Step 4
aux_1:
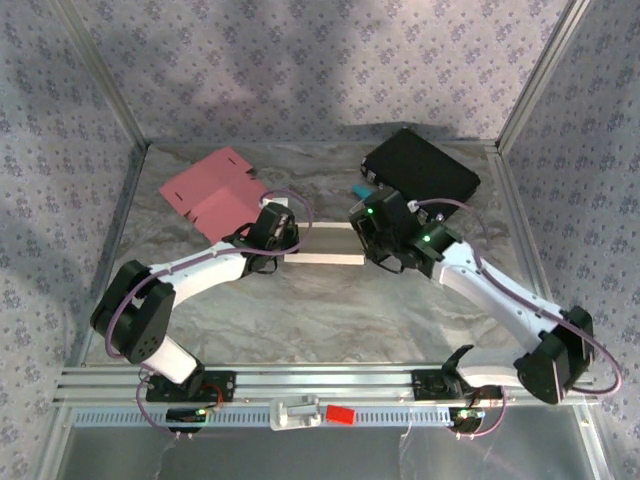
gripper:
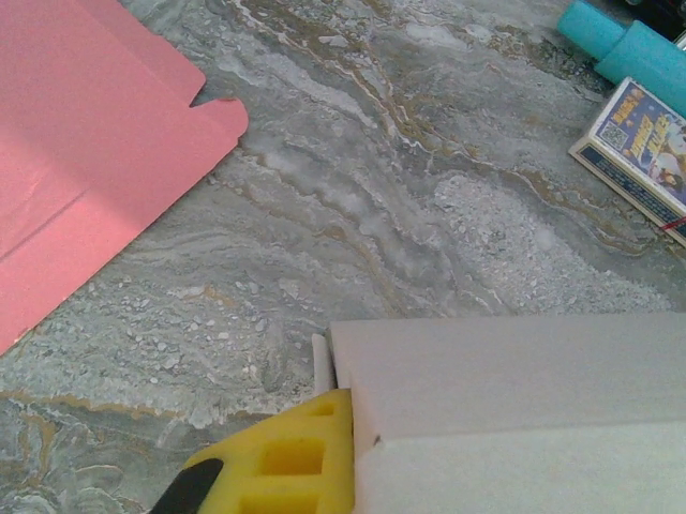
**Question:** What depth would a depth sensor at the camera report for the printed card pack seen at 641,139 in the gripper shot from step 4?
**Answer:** 23.3 cm

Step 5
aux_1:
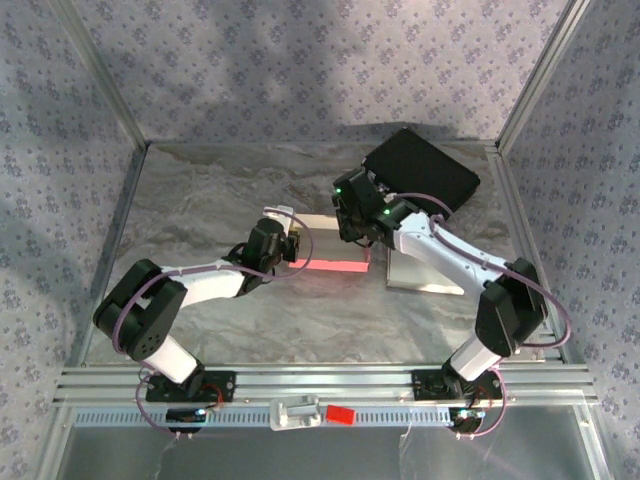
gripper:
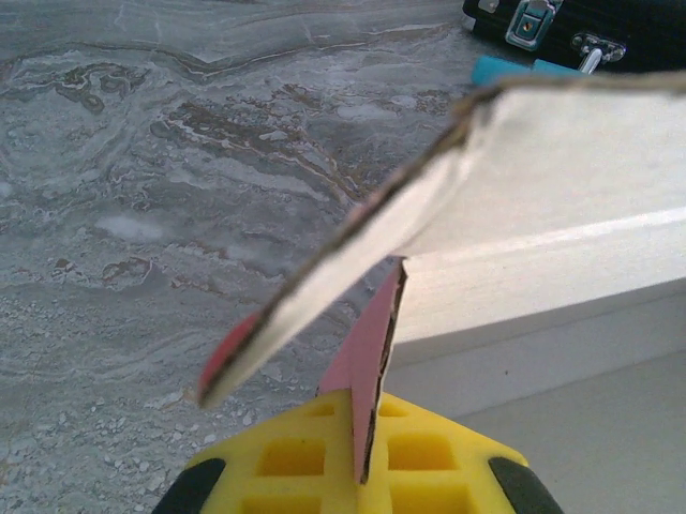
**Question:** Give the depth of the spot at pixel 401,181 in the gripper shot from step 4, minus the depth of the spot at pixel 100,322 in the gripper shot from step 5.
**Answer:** 3.3 cm

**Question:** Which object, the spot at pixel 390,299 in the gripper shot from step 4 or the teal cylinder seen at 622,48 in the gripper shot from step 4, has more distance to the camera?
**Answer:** the teal cylinder seen at 622,48 in the gripper shot from step 4

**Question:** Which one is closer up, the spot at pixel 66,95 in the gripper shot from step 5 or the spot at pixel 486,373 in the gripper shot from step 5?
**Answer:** the spot at pixel 486,373 in the gripper shot from step 5

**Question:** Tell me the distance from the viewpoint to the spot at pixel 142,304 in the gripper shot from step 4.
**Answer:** 17.4 cm

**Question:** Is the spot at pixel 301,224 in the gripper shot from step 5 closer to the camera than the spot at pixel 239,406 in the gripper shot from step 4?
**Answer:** nope

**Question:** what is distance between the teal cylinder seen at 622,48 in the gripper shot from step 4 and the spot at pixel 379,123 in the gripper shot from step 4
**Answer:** 15.5 cm

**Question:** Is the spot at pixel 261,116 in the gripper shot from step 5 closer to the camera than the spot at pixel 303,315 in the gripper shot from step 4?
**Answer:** nope

